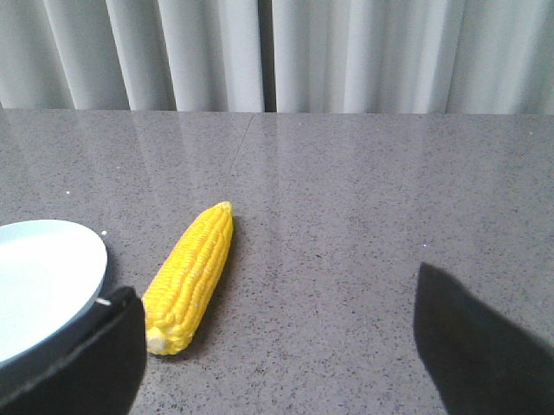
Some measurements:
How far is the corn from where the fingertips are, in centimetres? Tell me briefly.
Close to 21.9 cm.
